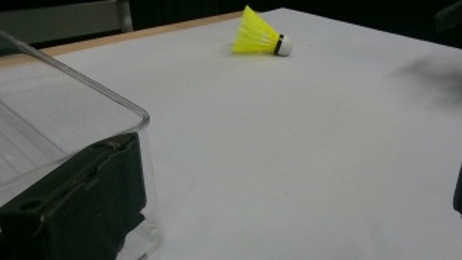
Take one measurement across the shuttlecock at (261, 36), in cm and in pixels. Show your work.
Physical span ≈ 7.5 cm
Edges: (238, 29), (291, 47)
Apparent span = √((291 − 238)² + (47 − 29)²) = 56 px
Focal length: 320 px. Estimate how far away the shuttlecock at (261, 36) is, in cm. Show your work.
Distance = focal length × physical span / apparent span = 320 × 7.5 / 56 = 42.9 cm
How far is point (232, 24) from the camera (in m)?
0.566
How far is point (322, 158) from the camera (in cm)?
25.1
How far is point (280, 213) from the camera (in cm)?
19.9
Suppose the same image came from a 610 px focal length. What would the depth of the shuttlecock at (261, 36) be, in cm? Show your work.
Distance = focal length × physical span / apparent span = 610 × 7.5 / 56 = 81.7 cm
